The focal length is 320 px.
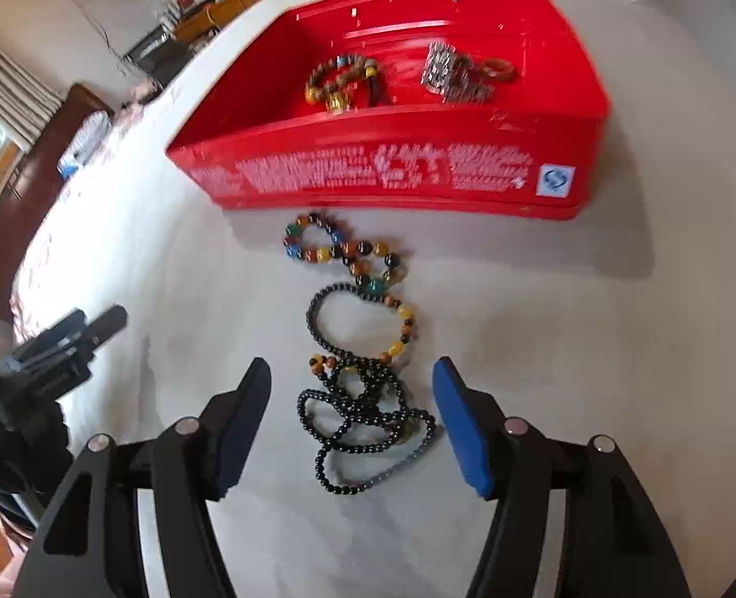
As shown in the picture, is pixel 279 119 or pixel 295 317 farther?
pixel 279 119

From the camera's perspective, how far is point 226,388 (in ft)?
0.55

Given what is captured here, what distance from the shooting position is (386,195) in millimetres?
162

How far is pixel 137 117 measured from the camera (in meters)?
1.44

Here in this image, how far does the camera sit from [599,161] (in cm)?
14.4

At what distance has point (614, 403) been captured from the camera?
0.348 feet

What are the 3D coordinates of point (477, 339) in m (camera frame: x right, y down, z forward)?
(0.049, 0.018, 0.137)

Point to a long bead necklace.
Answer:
[363,391]

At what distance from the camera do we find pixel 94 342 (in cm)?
15.4

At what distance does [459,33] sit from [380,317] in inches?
11.06

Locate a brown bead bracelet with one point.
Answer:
(342, 82)

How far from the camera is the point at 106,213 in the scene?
1.041 ft

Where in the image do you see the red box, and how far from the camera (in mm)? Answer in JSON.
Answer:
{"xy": [394, 177], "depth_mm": 147}

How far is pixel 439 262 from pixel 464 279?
0.052ft

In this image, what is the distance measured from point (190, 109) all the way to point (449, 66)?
0.35 metres

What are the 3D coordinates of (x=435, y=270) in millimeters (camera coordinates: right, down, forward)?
(33, -14, 155)

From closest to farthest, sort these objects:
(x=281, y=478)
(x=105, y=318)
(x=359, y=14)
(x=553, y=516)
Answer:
(x=553, y=516) < (x=281, y=478) < (x=105, y=318) < (x=359, y=14)

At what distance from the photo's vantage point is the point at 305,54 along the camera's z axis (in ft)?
0.88

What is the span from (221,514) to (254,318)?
11.9 centimetres

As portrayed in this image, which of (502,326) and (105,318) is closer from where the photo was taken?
(502,326)
